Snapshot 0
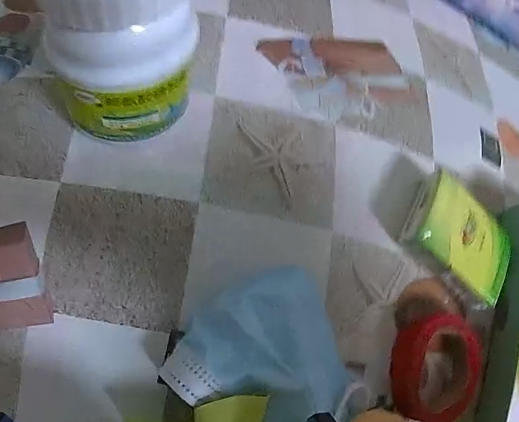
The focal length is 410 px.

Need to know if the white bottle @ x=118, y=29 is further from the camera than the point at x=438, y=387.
No.
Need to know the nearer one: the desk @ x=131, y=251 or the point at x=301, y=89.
The desk @ x=131, y=251.
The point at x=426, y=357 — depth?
19.6 cm.
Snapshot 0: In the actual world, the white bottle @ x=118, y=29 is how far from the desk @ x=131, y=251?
10.0 cm.
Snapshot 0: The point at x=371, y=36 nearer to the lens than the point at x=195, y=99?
No.
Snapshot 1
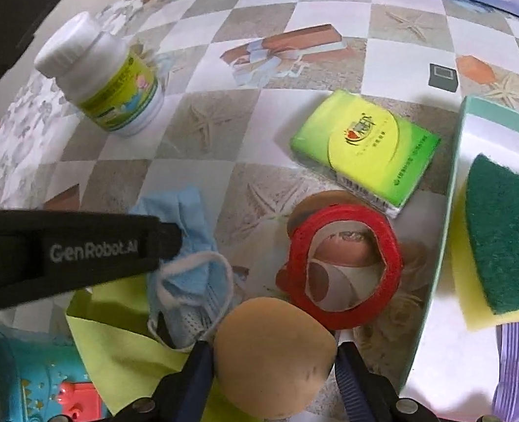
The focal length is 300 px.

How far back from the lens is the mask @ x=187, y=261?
13.4 cm.
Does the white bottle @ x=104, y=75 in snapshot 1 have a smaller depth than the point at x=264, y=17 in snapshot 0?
Yes.
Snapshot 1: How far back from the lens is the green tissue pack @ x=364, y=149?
13.5 cm.
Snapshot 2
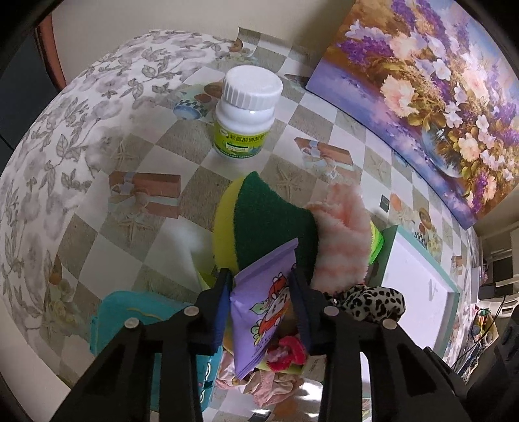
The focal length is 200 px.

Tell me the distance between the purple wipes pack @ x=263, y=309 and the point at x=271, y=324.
2.1 cm.
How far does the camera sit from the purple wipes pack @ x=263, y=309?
11.1 cm.
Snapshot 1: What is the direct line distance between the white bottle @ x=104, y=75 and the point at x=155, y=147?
6.9 cm.
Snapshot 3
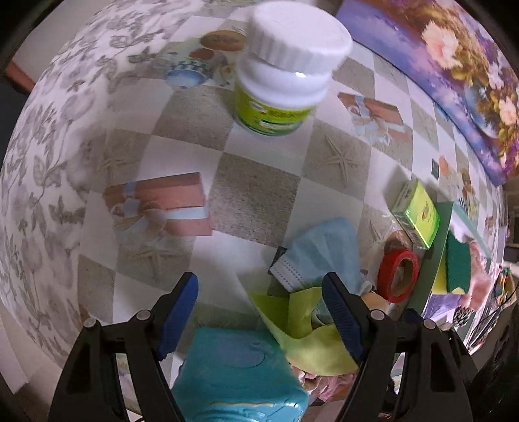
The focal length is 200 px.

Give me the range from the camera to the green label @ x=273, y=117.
11.1 cm.
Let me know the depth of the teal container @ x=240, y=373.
9.1 cm.
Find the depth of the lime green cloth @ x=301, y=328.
12.6 cm.
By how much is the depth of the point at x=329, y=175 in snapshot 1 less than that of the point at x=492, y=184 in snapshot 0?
9.3 cm.
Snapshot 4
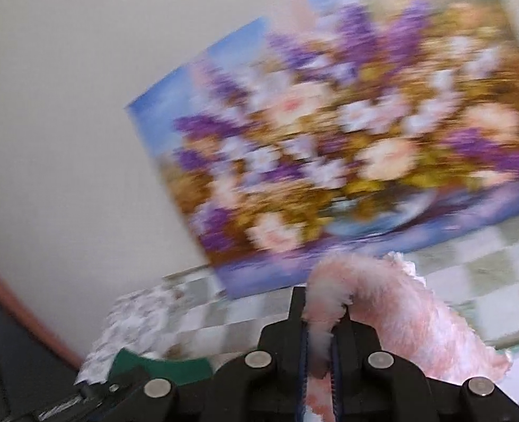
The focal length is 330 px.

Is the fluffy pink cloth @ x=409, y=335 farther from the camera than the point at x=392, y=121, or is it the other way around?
The point at x=392, y=121.
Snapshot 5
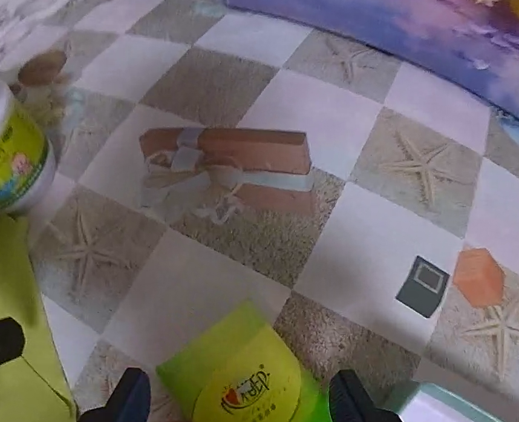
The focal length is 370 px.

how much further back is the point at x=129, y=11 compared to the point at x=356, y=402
18.8 cm.
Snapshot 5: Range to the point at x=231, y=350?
12.8 cm.
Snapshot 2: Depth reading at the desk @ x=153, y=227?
18.5 cm.
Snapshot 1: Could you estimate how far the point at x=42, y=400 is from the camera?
9.5 cm.
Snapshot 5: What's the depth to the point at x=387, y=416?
8.3 cm.
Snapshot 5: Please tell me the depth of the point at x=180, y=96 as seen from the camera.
21.9 cm.
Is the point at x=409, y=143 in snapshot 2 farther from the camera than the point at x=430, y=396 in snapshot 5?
Yes.
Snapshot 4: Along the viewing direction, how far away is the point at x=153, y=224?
71.0 cm.
